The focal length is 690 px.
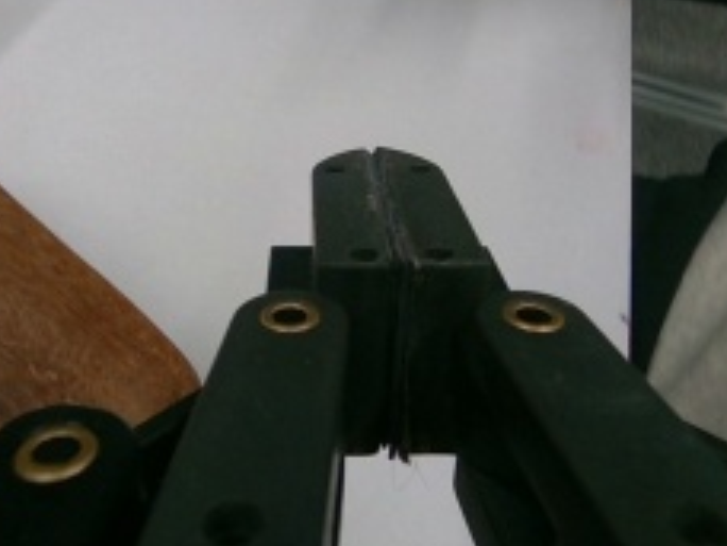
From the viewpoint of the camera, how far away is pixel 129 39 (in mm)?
263

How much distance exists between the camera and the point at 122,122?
0.24 metres

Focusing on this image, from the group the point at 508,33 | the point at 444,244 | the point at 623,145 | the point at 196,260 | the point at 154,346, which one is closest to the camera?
the point at 444,244

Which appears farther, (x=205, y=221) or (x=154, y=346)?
(x=205, y=221)

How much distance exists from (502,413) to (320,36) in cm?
24.1

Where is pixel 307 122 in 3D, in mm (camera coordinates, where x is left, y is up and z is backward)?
(21, 55, -251)

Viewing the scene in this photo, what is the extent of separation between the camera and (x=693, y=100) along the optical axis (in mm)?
1057

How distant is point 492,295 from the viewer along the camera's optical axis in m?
0.08

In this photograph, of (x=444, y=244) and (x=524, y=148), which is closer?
(x=444, y=244)

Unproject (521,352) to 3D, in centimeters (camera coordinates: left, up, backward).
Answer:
(-1.6, -0.8, -7.0)

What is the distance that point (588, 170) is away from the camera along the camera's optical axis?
0.846ft

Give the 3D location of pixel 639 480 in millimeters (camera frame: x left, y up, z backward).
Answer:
(-21, -16, -55)

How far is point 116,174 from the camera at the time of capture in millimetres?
224

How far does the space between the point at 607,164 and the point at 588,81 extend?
0.05 meters

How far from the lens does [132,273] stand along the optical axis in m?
0.20

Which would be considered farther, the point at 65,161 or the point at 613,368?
the point at 65,161

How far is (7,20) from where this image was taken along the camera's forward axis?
0.851ft

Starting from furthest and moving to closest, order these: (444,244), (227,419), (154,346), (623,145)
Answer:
(623,145) → (154,346) → (444,244) → (227,419)

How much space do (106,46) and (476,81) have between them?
0.15 meters

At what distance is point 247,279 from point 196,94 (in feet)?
0.28

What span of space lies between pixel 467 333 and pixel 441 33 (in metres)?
0.24

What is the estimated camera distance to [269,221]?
0.732 ft

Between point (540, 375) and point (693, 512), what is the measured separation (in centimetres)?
1.8
